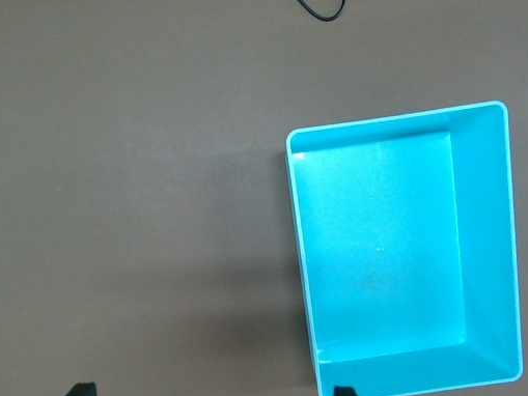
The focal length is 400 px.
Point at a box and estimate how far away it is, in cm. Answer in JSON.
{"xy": [383, 260], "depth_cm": 54.7}
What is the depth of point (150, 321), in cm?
55.6
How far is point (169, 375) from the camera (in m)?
0.56
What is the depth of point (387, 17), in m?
0.51
